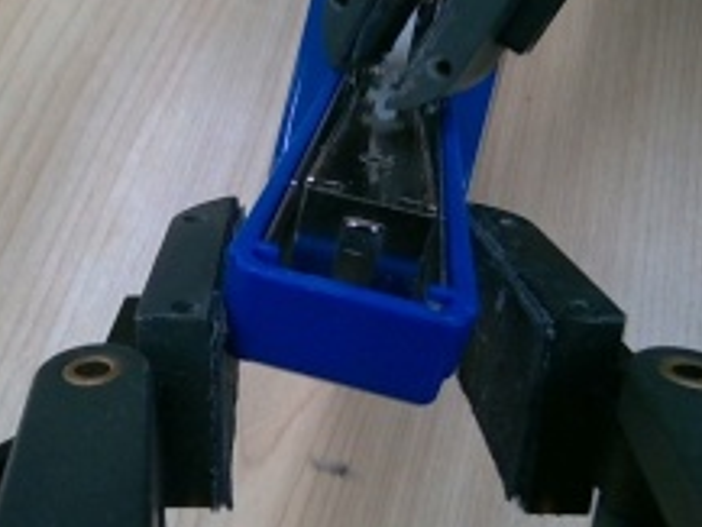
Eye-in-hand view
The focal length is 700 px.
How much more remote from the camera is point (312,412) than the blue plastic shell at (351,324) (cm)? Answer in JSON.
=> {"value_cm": 7.8}
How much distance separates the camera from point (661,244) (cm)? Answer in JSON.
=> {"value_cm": 18.4}
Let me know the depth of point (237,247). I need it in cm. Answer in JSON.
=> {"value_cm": 8.1}
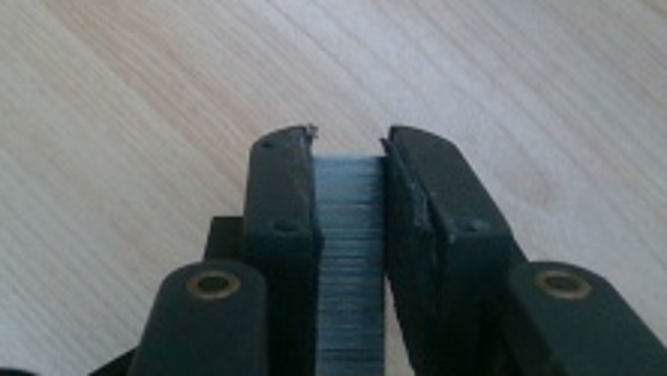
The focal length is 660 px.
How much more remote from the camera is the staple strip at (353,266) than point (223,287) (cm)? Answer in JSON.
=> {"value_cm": 3.0}
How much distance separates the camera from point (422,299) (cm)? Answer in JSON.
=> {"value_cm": 8.2}
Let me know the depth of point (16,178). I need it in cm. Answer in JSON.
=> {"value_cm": 14.0}
